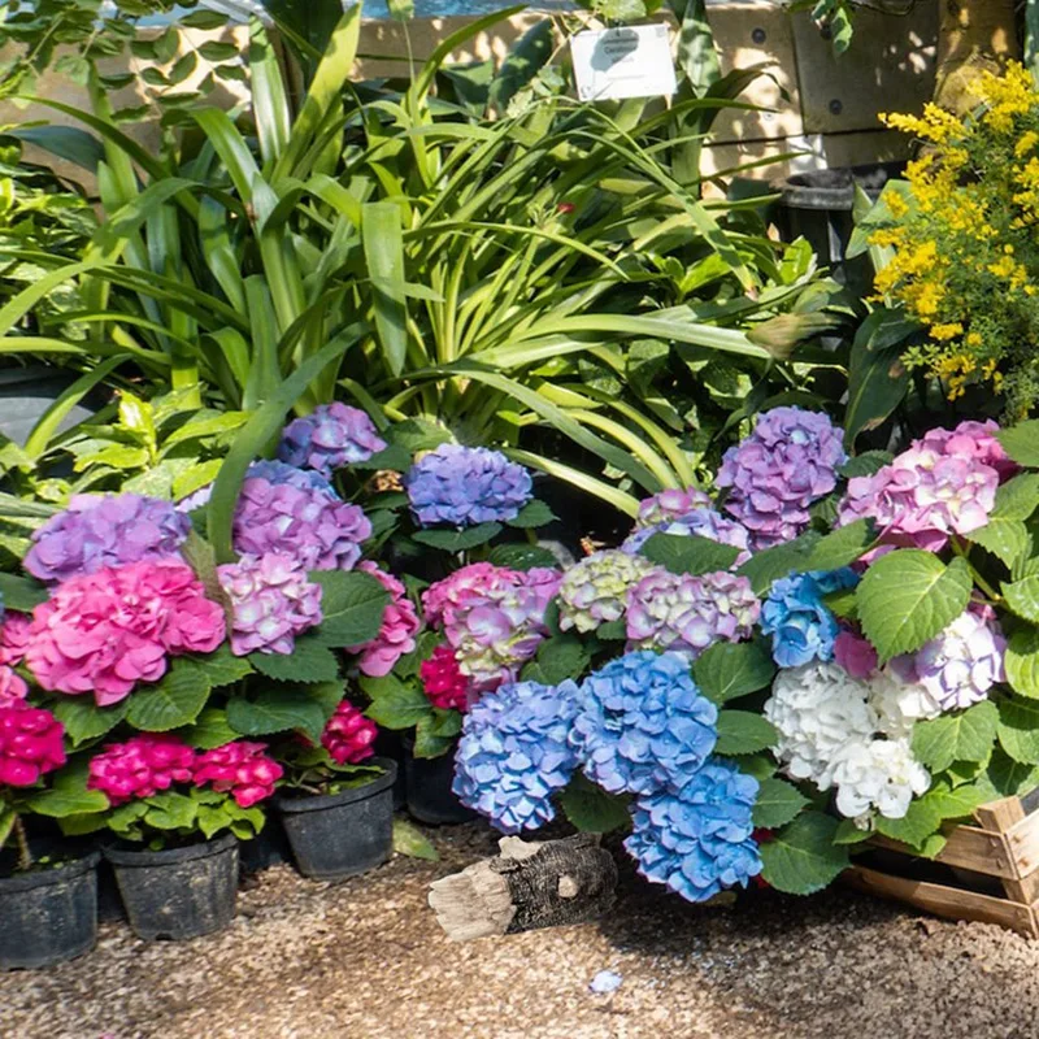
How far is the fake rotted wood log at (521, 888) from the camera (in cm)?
199.0
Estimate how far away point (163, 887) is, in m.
2.016
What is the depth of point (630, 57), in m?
2.846
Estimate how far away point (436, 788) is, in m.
2.316
